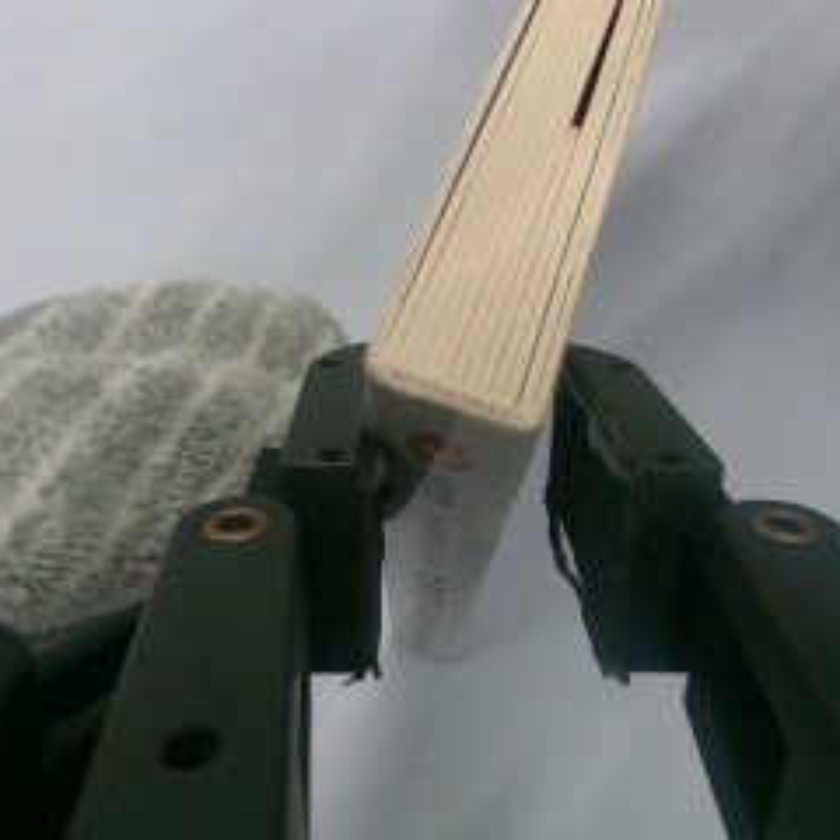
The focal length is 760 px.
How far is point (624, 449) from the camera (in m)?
0.082
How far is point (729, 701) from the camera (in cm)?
6.9
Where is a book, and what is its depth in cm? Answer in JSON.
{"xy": [463, 358], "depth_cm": 7.9}
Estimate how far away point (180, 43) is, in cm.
26.6
